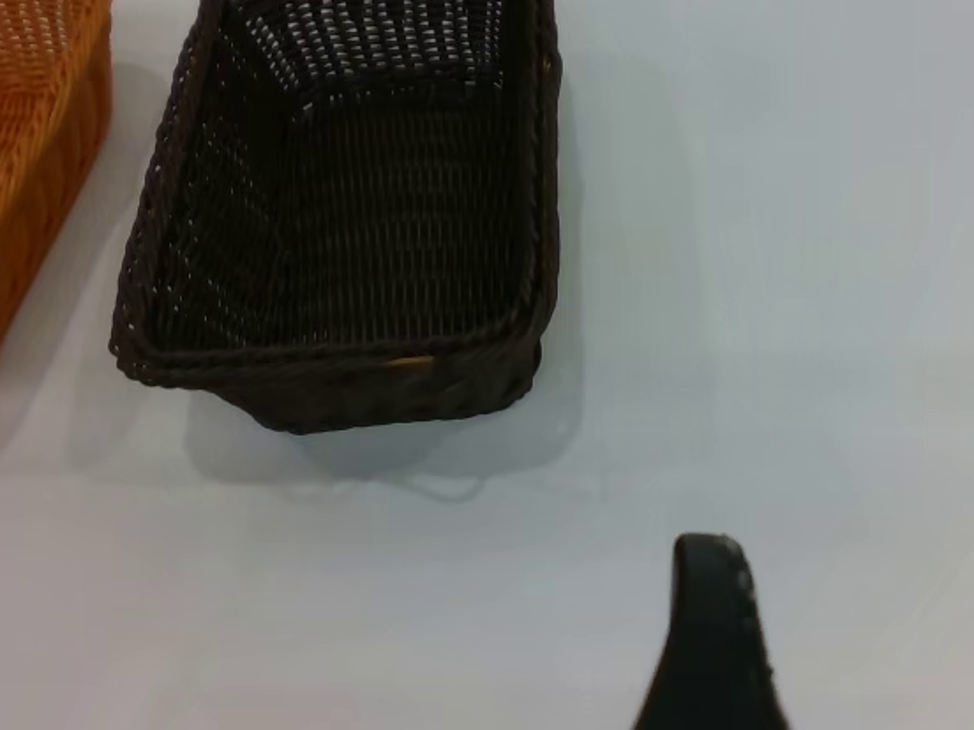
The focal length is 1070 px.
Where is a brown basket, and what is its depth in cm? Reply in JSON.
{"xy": [339, 263], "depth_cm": 58.1}
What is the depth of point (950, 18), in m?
0.67
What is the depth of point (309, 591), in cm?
49.0
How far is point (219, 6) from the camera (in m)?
0.58
